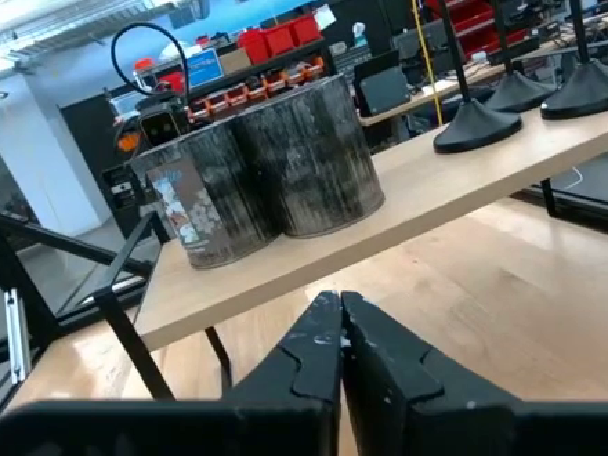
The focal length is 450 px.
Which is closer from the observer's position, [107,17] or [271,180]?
[271,180]

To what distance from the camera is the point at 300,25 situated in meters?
2.308

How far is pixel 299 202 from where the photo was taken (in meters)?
0.289

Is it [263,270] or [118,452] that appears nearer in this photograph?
[118,452]

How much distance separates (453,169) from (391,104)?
2.207m

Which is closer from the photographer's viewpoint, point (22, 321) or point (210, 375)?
point (210, 375)

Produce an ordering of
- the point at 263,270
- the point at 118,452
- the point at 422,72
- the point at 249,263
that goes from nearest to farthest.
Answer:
the point at 118,452
the point at 263,270
the point at 249,263
the point at 422,72

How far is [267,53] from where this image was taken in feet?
7.650

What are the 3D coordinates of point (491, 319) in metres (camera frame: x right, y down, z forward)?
(0.160, 0.079, 0.386)

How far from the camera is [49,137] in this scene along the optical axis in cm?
475.6

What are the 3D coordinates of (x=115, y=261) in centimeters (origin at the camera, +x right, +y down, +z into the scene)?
(-12.1, 2.2, 28.5)

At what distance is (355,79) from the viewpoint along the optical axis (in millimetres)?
2354

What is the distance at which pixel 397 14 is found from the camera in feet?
16.544

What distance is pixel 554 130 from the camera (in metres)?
0.314

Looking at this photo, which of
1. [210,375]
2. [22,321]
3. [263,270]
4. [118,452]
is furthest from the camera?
[22,321]

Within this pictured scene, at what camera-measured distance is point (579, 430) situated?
36 mm

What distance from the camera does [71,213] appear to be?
495.7 cm

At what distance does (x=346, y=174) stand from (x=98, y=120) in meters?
5.050

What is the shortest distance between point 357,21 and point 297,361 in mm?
5576

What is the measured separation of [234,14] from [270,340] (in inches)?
192.72

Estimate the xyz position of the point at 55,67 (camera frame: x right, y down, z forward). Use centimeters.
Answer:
(-263.3, -170.7, 468.4)

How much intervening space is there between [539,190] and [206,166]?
0.436 m

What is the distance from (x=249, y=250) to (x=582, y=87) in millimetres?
264
